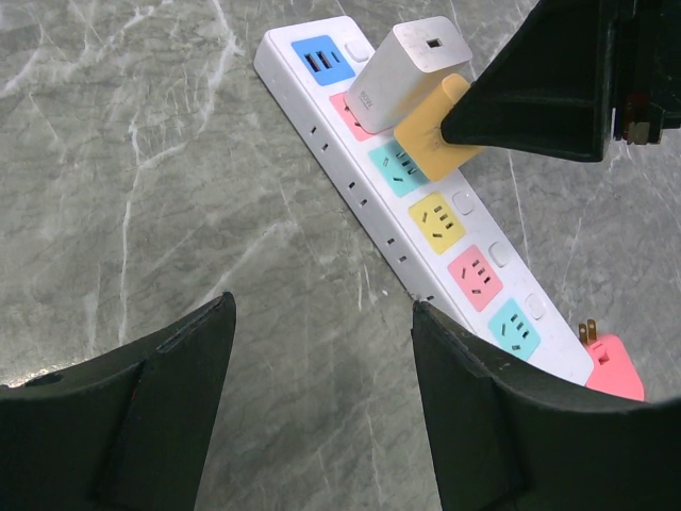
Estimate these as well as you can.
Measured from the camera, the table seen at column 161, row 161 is 22.5 centimetres away.
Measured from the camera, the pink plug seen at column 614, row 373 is 31.0 centimetres away.
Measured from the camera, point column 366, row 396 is 23.1 centimetres away.
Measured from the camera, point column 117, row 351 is 9.4 centimetres away.
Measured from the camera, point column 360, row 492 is 21.2 centimetres away.
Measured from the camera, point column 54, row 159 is 20.1 centimetres away.
